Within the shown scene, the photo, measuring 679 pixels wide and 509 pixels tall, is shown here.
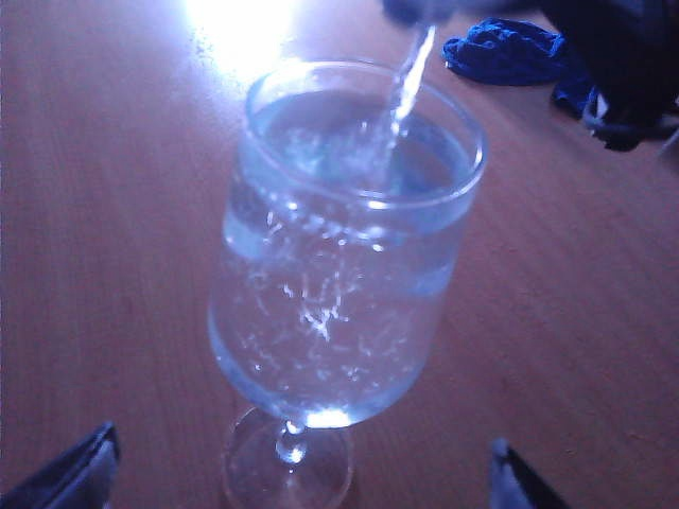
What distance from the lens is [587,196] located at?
490 millimetres

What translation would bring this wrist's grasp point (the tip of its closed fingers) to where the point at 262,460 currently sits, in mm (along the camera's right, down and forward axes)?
(-39, 76, 175)

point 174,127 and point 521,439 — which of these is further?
point 174,127

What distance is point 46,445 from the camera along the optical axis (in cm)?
25.5

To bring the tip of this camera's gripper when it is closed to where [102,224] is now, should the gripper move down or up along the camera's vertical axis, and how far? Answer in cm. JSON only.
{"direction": "up", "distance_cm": 6.1}

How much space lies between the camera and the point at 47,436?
0.847 ft

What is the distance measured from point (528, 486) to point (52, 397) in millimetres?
276

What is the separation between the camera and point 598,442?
1.028 ft

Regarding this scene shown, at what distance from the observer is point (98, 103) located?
448 millimetres

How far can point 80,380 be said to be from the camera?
0.280 m

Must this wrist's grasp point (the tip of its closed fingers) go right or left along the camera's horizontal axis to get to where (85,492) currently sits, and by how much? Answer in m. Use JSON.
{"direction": "left", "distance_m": 0.034}

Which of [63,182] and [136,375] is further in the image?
[63,182]

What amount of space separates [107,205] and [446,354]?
0.276 m

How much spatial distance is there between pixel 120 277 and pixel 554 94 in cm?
54.7

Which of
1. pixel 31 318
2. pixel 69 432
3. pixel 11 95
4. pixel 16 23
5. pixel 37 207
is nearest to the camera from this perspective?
pixel 69 432

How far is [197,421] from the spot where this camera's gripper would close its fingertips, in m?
0.206

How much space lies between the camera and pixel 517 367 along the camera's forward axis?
13.40 inches

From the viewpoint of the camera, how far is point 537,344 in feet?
1.169

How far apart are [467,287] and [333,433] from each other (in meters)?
0.160

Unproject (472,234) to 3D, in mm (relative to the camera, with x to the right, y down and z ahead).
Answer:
(109, -18, 422)

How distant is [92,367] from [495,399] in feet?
0.831

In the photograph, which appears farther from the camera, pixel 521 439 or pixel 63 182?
pixel 63 182

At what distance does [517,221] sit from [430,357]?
18.2 cm

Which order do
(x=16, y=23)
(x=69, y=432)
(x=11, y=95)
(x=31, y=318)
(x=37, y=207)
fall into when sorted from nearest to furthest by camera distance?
(x=69, y=432)
(x=31, y=318)
(x=37, y=207)
(x=11, y=95)
(x=16, y=23)

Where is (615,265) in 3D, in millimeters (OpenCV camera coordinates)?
(237, 9, 429)

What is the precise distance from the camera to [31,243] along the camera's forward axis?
1.100 ft

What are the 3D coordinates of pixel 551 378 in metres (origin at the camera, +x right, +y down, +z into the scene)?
(0.142, 0.086, 0.339)
